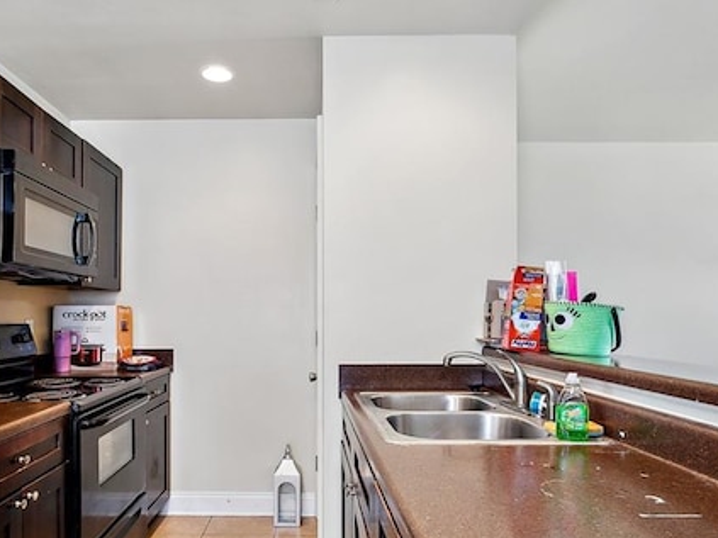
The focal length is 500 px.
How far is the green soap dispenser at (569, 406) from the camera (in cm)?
130.0
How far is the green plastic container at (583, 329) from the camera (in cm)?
176.3
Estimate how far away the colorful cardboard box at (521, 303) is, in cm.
191.1
